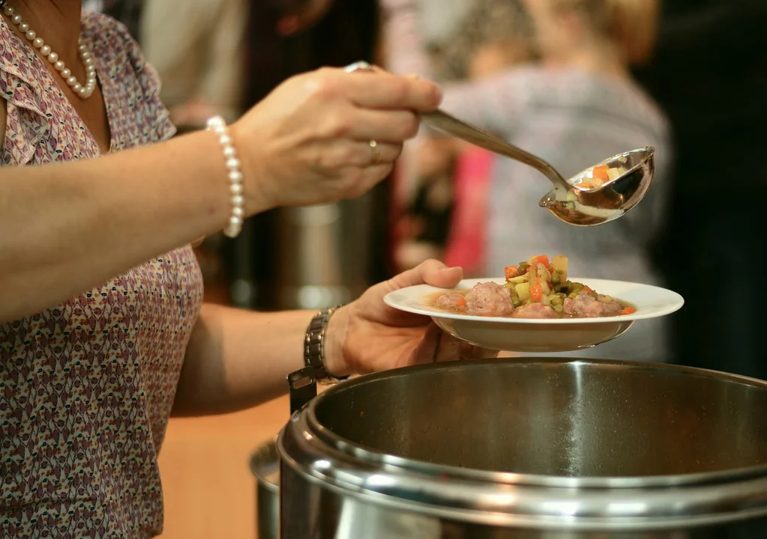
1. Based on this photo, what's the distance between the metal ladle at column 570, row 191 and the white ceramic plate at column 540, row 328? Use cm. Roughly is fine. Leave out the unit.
15
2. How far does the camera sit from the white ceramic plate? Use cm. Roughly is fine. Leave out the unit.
99
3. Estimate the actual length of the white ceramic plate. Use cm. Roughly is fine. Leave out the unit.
22
